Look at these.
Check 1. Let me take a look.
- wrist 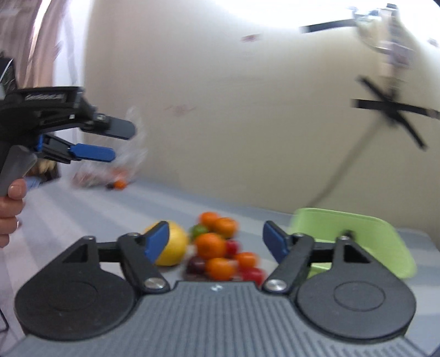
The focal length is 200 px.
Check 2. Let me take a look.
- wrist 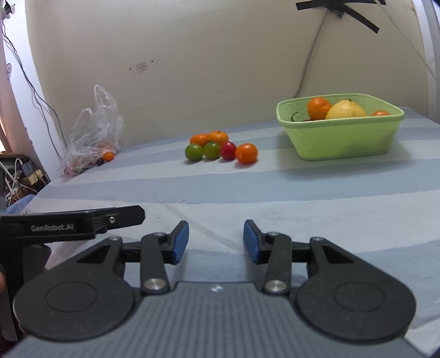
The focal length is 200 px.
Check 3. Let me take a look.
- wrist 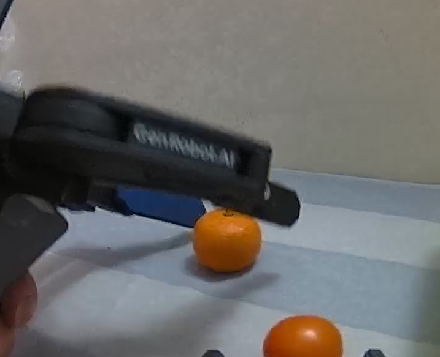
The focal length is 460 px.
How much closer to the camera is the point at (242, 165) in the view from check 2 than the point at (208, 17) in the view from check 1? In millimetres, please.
134
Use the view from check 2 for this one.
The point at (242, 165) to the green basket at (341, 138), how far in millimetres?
133
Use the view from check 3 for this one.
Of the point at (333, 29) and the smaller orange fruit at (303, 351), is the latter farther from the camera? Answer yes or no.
no
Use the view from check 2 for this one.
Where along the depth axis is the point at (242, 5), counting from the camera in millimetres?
320
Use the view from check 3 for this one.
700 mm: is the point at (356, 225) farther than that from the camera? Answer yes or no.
no
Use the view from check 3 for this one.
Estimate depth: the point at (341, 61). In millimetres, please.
336
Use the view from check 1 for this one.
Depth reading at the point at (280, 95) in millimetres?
386
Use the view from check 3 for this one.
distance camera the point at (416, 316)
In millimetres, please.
186
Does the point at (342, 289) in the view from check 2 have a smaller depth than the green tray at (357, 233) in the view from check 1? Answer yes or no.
yes
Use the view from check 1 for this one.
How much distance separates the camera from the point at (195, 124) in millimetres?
505
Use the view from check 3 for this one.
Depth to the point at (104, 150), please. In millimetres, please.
121
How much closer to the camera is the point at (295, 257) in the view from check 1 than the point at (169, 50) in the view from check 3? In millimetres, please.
328
